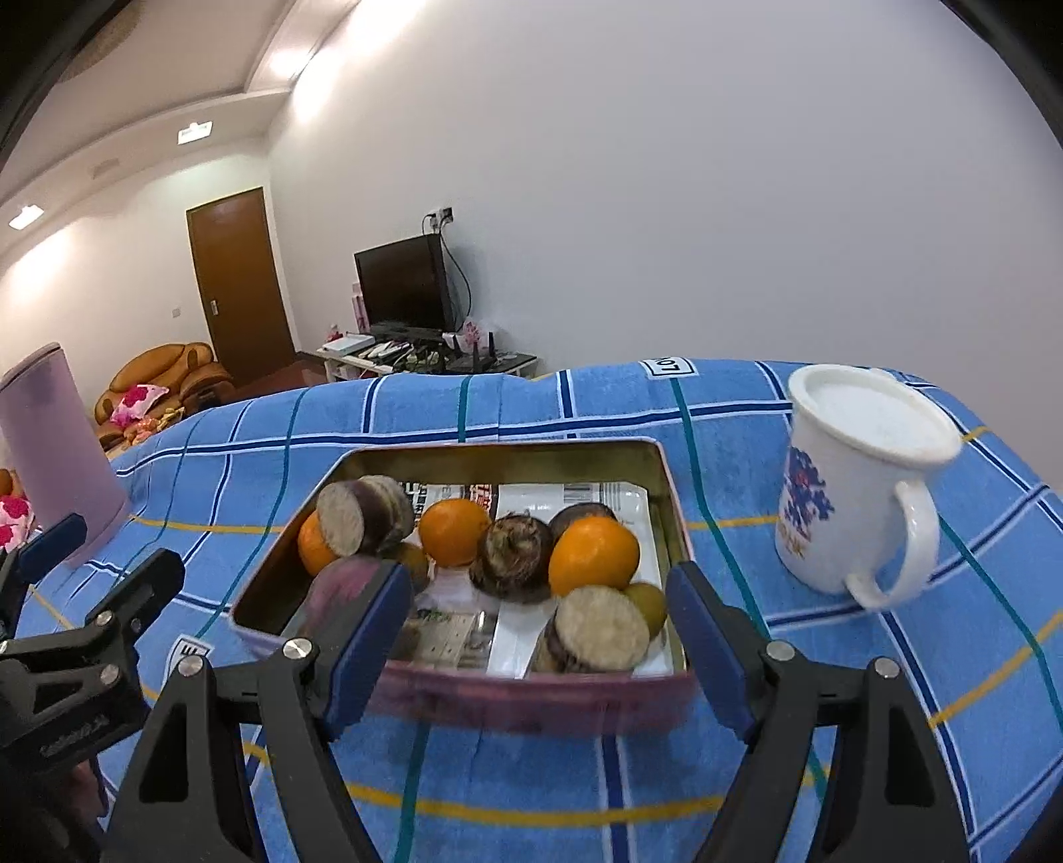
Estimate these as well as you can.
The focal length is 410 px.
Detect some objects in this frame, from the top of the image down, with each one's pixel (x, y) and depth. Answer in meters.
brown wooden door: [235, 267], 2.972 m
black monitor: [402, 282], 1.723 m
white enamel mug: [864, 447], 0.123 m
orange fruit: [450, 531], 0.208 m
orange fruit: [598, 550], 0.165 m
orange fruit: [314, 553], 0.185 m
green fruit: [408, 554], 0.199 m
green fruit: [649, 599], 0.165 m

